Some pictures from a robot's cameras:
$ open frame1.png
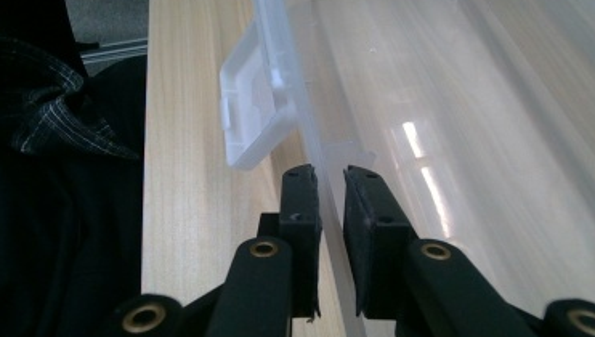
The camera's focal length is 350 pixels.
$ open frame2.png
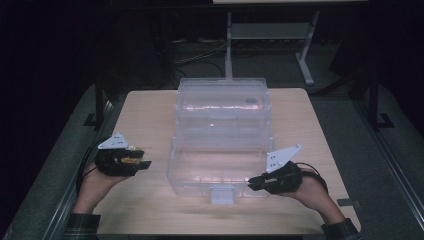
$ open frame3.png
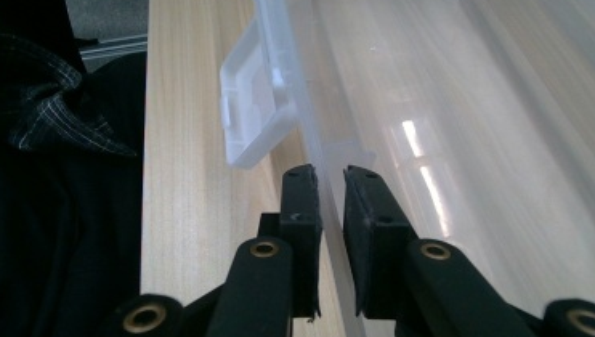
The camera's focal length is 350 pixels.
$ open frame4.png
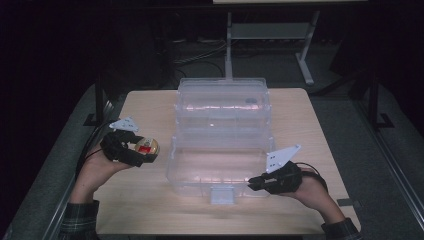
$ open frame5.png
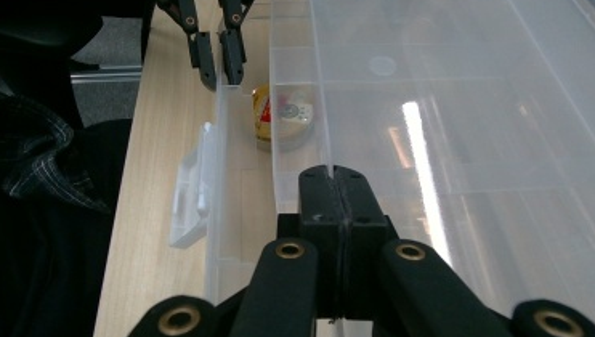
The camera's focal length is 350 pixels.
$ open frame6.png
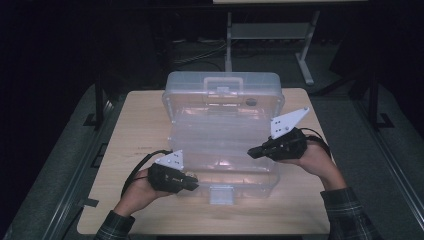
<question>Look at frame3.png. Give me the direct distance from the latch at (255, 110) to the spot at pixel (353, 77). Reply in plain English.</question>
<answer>Around 11.0 centimetres, point to point.</answer>
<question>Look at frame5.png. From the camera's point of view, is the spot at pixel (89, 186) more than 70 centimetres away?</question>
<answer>No.</answer>
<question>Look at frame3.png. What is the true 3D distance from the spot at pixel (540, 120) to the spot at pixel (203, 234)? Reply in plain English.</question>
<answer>23.0 centimetres</answer>
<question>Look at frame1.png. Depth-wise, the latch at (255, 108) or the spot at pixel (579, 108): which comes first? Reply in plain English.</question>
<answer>The closer one is the latch at (255, 108).</answer>
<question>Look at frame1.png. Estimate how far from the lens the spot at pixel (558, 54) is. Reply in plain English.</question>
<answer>Around 26.1 centimetres.</answer>
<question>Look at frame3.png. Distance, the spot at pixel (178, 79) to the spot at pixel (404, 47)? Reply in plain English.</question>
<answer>It comes to 17.6 centimetres.</answer>
